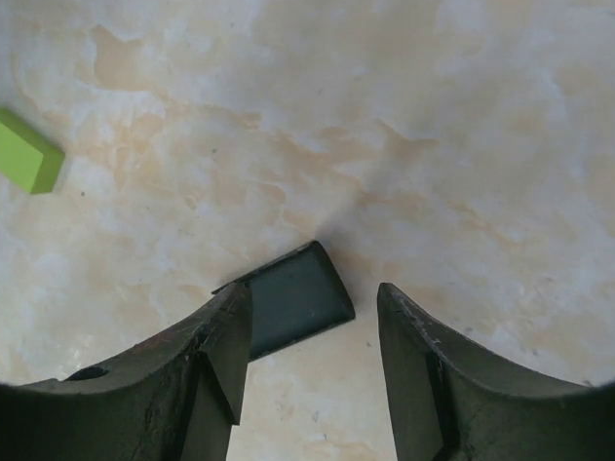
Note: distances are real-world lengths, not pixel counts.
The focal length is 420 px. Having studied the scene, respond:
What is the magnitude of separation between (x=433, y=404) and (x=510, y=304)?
11.4 cm

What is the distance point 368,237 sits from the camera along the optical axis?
0.616ft

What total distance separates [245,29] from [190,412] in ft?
0.544

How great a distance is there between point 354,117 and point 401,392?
4.60 inches

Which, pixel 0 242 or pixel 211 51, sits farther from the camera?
pixel 0 242

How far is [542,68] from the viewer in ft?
0.512

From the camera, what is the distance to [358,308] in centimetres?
19.5

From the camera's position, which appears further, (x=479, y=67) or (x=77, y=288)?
(x=77, y=288)

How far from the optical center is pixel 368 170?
0.183 m

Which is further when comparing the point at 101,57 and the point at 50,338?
the point at 50,338

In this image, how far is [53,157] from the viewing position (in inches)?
8.98

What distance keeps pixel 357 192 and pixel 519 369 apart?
0.119 meters

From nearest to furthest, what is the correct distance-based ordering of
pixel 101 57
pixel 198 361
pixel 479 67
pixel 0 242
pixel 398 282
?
pixel 198 361, pixel 479 67, pixel 398 282, pixel 101 57, pixel 0 242

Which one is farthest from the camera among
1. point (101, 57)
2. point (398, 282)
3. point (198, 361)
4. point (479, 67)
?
point (101, 57)

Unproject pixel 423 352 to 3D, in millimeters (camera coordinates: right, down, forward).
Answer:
(24, 25, 86)

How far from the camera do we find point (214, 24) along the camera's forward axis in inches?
7.64

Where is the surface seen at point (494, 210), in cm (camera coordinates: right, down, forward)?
(7.7, -0.8, 16.9)

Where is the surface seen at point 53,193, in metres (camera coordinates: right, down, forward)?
(-0.143, -0.021, 0.240)

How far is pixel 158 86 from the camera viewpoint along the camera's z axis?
208 millimetres

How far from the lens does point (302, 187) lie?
19.4 centimetres

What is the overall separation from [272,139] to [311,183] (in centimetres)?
2.7

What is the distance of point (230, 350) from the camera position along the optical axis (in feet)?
0.387

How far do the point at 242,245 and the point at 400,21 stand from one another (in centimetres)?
12.1
